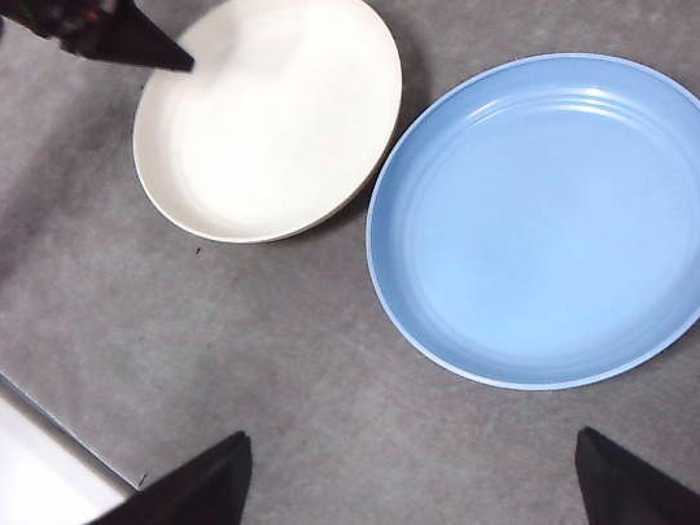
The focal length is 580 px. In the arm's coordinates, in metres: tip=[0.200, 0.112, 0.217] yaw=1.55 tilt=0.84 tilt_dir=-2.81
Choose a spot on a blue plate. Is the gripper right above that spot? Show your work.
Blue plate: pixel (551, 221)
Where the gripper would land: (553, 516)
Gap right in the picture ≈ 0.014 m
Gap up in the picture ≈ 0.159 m
Picture right, in the arm's axes = (cos(yaw), sin(yaw)) = (cos(1.55), sin(1.55)) = (0.021, 1.000)
Picture up, in the arm's axes = (-sin(yaw), cos(yaw)) = (-1.000, 0.021)
Move = gap right × picture right + gap up × picture up = 0.014 × (0.021, 1.000) + 0.159 × (-1.000, 0.021) = (-0.159, 0.017) m
Target = tip + move = (0.200, 0.112) + (-0.159, 0.017) = (0.041, 0.129) m
Length of the move = √((-0.159)² + 0.017²) = 0.160 m
Lined up (within 0.02 m)? 0.160 ≥ 0.02, so no
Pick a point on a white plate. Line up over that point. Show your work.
White plate: pixel (267, 117)
Where the gripper would land: (553, 516)
Gap right in the picture ≈ -0.178 m
Gap up in the picture ≈ 0.273 m
Picture right, in the arm's axes = (cos(yaw), sin(yaw)) = (cos(1.55), sin(1.55)) = (0.021, 1.000)
Picture up, in the arm's axes = (-sin(yaw), cos(yaw)) = (-1.000, 0.021)
Move = gap right × picture right + gap up × picture up = -0.178 × (0.021, 1.000) + 0.273 × (-1.000, 0.021) = (-0.277, -0.172) m
Target = tip + move = (0.200, 0.112) + (-0.277, -0.172) = (-0.077, -0.060) m
Length of the move = √((-0.277)² + (-0.172)²) = 0.326 m
Lined up before moving (within 0.02 m)? 0.326 ≥ 0.02, so no
